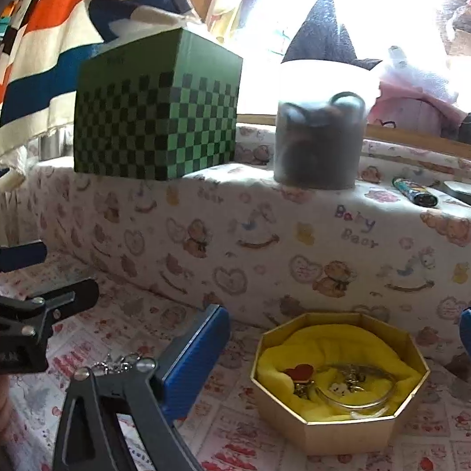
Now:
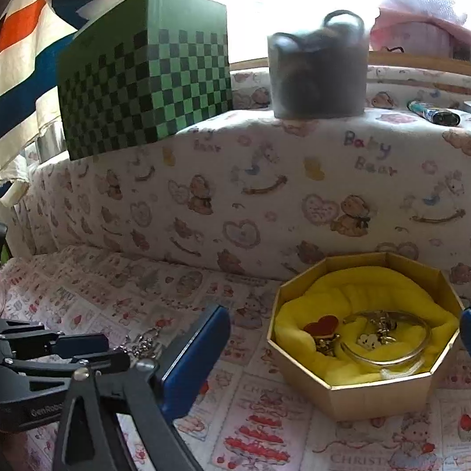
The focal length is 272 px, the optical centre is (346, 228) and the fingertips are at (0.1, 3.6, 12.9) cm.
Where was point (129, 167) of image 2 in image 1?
[132, 195]
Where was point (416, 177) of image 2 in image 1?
[393, 250]
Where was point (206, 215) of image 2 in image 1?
[199, 258]
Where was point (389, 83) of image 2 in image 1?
[378, 158]
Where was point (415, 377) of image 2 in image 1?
[381, 419]
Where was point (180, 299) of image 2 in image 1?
[163, 330]
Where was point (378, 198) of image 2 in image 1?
[358, 266]
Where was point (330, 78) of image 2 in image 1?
[329, 153]
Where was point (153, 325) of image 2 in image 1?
[135, 349]
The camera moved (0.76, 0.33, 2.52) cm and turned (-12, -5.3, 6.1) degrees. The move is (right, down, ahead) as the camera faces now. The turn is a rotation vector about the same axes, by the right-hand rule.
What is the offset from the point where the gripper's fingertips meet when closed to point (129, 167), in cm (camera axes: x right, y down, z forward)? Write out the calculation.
Match in image 1: (132, 195)
Lens distortion: too large to triangulate
Estimated depth ≈ 19.9 cm
Right of the camera ≈ -21.4 cm
Down from the camera ≈ -6.1 cm
From the fingertips = (right, down, depth) − fingertips = (-21.4, -6.1, 19.9) − (0.1, 3.6, 12.9) = (-21.5, -9.7, 7.0) cm
Between the fingers? no
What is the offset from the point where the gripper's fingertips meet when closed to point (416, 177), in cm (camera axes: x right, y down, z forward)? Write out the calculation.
Match in image 1: (393, 250)
Lens distortion: small
Without the rotation = (393, 250) rotated by (12, 5.3, -6.1) degrees = (419, 186)
Parallax in y = 186 − 177 = 9 px, too small to triangulate
Estimated depth ≈ 17.1 cm
Right of the camera ≈ 4.6 cm
Down from the camera ≈ -3.4 cm
From the fingertips = (right, down, depth) − fingertips = (4.6, -3.4, 17.1) − (0.1, 3.6, 12.9) = (4.5, -7.0, 4.2) cm
Between the fingers? no
